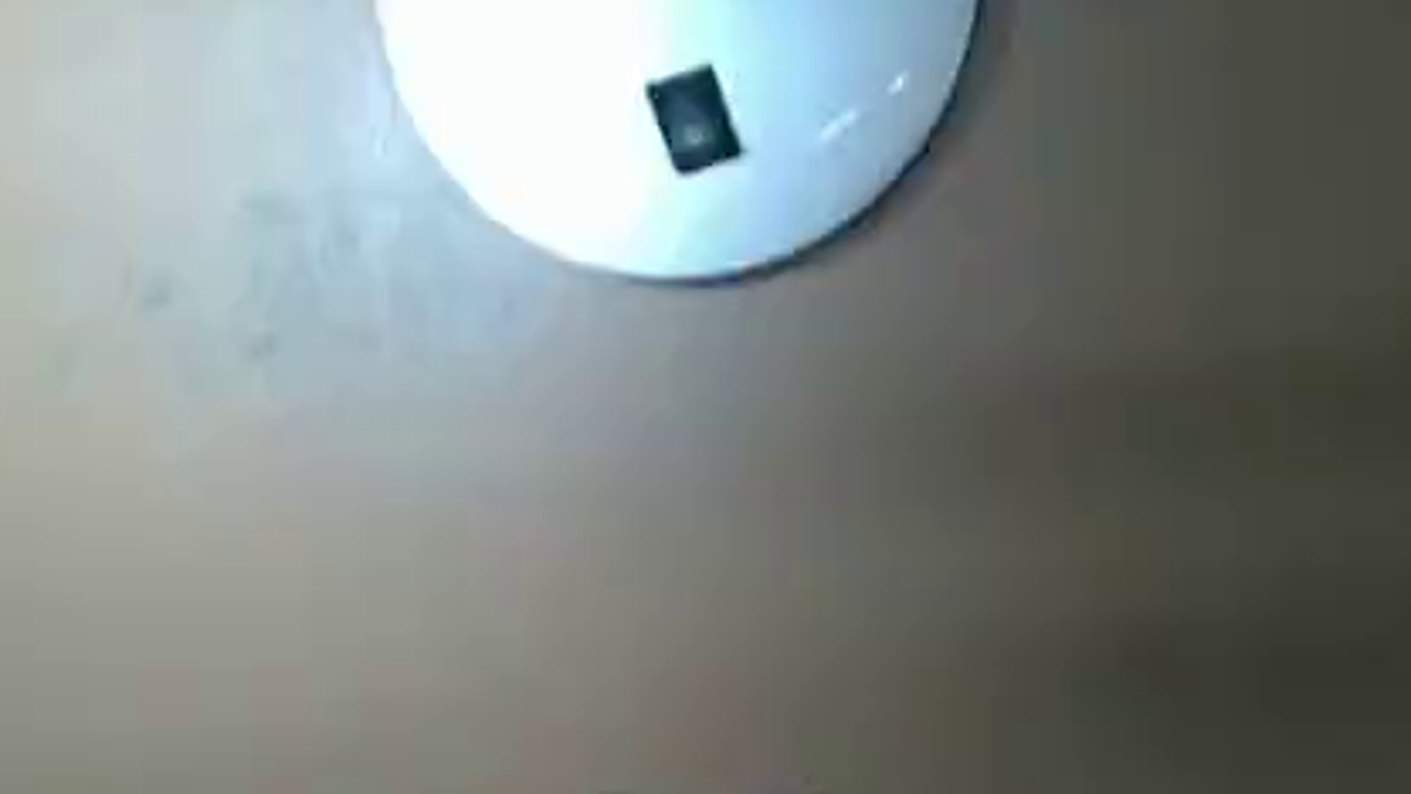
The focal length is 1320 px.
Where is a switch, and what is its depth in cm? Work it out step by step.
Location: (697, 123)
Opposite edges: (678, 76), (709, 163)
Size in pixels = √((709 - 678)² + (163 - 76)²) = 92 px
Physical size ≈ 1.9 cm
Distance = focal length × physical size / size in pixels = 1320 × 1.9 / 92 = 27.3 cm
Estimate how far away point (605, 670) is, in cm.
33.9
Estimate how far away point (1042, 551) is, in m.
0.319
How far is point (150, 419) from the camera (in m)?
0.343
